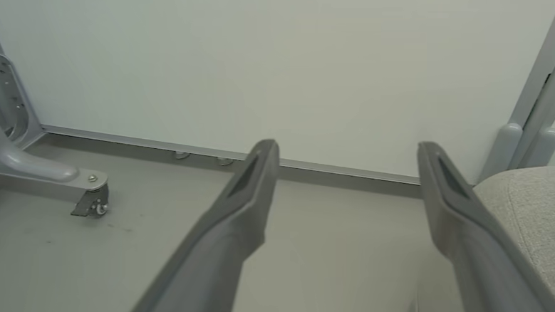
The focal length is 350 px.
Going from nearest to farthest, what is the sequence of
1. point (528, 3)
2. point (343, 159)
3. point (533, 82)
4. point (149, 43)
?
point (528, 3) < point (533, 82) < point (149, 43) < point (343, 159)

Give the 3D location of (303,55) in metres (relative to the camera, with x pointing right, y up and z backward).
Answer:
(0.042, 0.168, -0.573)

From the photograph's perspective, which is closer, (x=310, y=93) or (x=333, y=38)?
(x=333, y=38)

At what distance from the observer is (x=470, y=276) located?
6.7cm

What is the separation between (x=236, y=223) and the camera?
0.085 metres

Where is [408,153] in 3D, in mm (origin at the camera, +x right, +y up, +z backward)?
(252, 3, -646)

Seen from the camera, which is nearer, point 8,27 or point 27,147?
point 8,27

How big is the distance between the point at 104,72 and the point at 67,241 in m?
0.310

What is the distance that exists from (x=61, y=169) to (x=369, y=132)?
1.869 feet

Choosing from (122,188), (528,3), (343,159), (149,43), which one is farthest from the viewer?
(122,188)

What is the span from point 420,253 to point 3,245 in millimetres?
744

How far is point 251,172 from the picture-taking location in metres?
0.100

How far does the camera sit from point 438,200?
8.2 cm

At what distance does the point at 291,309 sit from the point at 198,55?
44.8cm

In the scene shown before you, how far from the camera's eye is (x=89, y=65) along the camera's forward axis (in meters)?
0.690

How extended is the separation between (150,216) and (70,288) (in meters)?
0.166

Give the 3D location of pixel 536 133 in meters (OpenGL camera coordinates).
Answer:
(0.455, 0.036, -0.548)

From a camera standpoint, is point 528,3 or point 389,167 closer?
point 528,3

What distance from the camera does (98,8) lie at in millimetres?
611

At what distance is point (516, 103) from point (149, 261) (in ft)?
2.237

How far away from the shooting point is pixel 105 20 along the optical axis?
0.622 meters

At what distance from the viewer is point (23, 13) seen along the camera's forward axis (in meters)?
0.650

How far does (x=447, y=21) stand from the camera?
0.478 m
